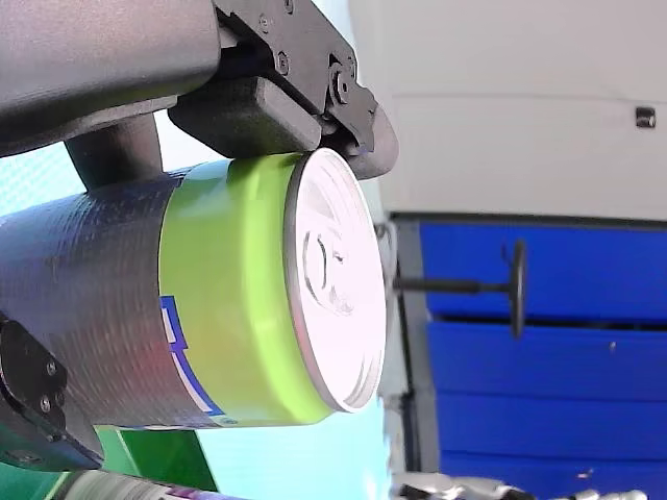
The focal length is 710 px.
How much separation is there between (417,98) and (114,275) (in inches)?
95.21

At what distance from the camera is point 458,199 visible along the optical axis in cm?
256.6

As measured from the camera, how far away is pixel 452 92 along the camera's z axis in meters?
2.33

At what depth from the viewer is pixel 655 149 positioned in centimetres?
212.8

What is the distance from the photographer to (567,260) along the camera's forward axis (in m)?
2.51

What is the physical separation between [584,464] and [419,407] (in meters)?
0.93

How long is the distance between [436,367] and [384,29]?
5.005ft

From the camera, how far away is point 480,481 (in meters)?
2.32

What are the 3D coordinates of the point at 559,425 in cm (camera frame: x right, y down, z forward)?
(127.4, 66.7, 299.4)

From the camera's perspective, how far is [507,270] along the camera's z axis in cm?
264.5

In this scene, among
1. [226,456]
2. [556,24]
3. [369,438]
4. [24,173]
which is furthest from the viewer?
[556,24]

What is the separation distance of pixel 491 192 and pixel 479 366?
33.78 inches

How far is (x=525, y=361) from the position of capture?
2.86m

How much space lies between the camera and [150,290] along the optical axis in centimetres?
12.5

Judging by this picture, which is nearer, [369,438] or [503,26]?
[369,438]

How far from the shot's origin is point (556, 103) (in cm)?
220.3

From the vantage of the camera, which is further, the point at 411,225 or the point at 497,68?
the point at 411,225

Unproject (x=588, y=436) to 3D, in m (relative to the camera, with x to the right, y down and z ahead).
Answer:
(1.434, 0.732, 2.967)

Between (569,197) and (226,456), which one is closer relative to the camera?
(226,456)

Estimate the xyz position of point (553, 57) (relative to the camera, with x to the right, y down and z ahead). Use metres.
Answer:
(0.916, -0.781, 2.116)

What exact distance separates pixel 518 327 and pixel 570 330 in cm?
65.2

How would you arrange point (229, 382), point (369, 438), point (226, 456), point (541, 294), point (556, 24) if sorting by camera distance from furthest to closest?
point (541, 294) > point (556, 24) > point (369, 438) > point (226, 456) > point (229, 382)

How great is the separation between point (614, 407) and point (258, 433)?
2829 millimetres
